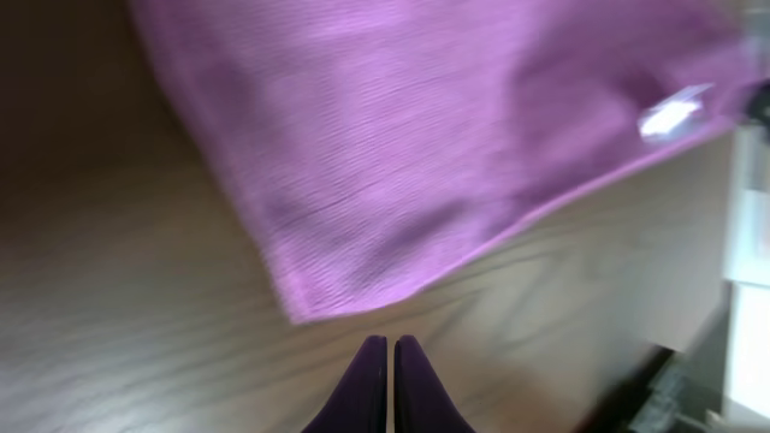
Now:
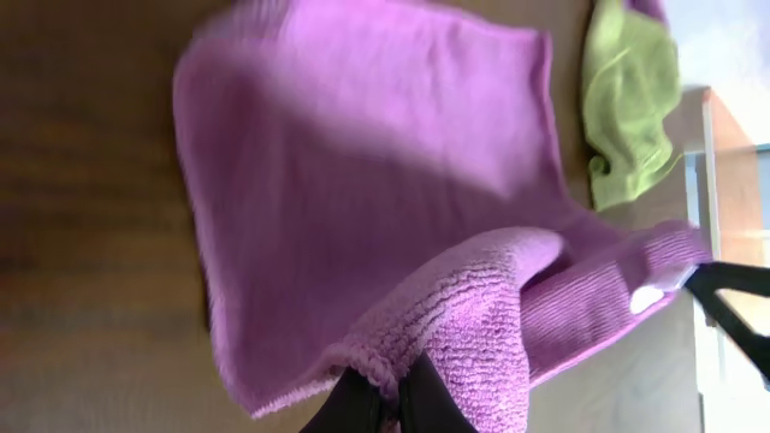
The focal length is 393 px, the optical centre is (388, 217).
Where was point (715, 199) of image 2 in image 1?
out of view
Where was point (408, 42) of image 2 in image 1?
out of view
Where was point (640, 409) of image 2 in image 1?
[663, 240]
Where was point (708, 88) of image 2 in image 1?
out of view
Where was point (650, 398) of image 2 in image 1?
[675, 233]
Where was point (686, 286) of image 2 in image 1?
moved
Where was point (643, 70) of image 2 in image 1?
out of view
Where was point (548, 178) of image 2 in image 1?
out of view
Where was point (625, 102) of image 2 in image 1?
out of view
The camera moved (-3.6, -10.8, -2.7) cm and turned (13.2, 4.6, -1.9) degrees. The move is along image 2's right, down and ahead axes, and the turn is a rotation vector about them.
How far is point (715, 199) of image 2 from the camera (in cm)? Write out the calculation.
Same point in image 1: out of view, so can't triangulate
Estimated depth ≈ 107.7 cm
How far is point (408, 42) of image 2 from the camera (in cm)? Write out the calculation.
Same point in image 1: out of view, so can't triangulate
Estimated depth ≈ 22.4 cm
